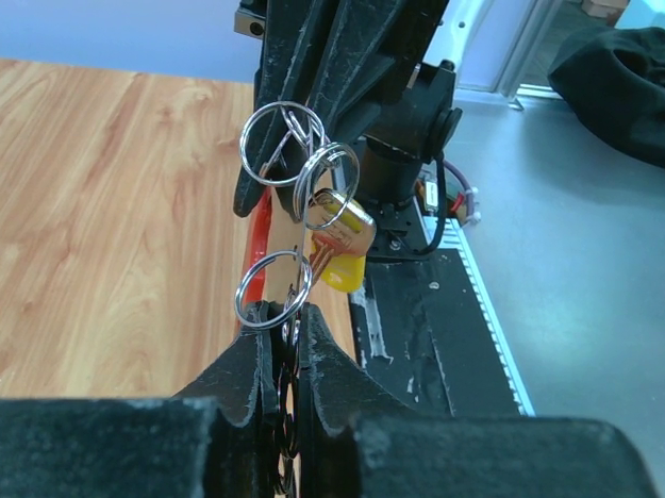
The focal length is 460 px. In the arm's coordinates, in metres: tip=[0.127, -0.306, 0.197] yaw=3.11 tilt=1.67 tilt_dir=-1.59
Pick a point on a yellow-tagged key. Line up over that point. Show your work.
Yellow-tagged key: pixel (341, 242)
Going straight down, the gripper lands at: (287, 313)
Gap right in the picture ≈ 0.015 m
Gap up in the picture ≈ 0.013 m
Picture right, in the arm's axes = (cos(yaw), sin(yaw)) = (cos(3.11), sin(3.11)) = (-1.000, 0.032)
Picture up, in the arm's axes = (-sin(yaw), cos(yaw)) = (-0.032, -1.000)
Move = gap right × picture right + gap up × picture up = 0.015 × (-1.000, 0.032) + 0.013 × (-0.032, -1.000) = (-0.015, -0.013) m
Goal = tip + move = (0.127, -0.306) + (-0.015, -0.013) = (0.112, -0.319) m
Length of the move = √((-0.015)² + (-0.013)²) = 0.01985 m
Lined up to begin with (within 0.02 m)? 0.01985 < 0.02, so yes
